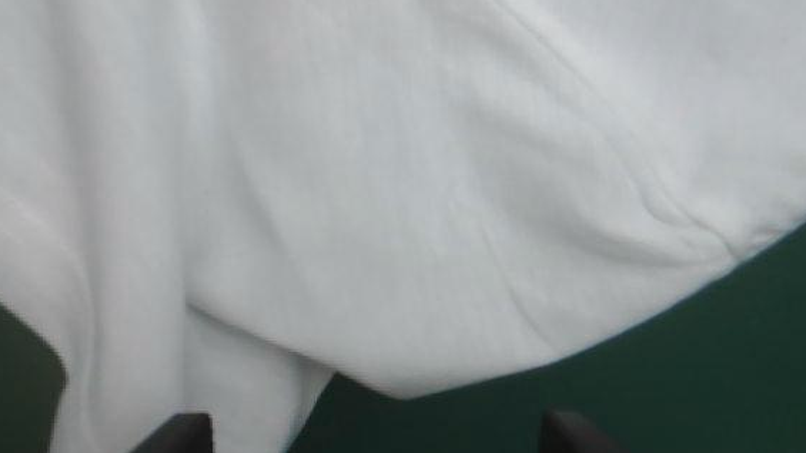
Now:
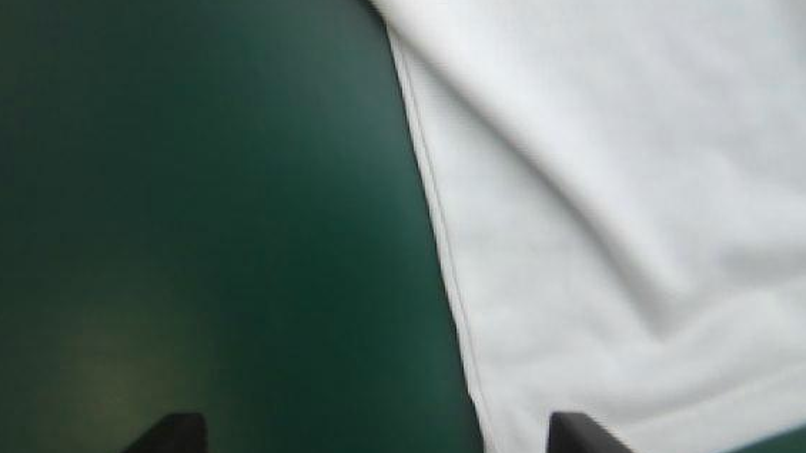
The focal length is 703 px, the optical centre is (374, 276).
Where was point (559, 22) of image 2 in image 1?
out of view
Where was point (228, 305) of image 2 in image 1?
out of view
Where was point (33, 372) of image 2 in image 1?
out of view
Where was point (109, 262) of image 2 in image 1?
out of view
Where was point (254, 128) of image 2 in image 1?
out of view
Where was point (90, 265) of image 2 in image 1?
out of view
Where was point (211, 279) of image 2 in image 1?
out of view
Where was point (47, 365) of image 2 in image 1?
out of view
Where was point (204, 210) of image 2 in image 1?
out of view
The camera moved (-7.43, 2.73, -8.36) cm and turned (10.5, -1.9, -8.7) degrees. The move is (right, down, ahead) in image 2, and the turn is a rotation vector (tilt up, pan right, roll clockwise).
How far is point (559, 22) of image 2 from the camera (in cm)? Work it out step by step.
Match in image 1: out of view, so can't triangulate
Depth ≈ 23.3 cm
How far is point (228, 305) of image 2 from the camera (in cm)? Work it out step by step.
Match in image 1: out of view, so can't triangulate
Depth ≈ 24.3 cm
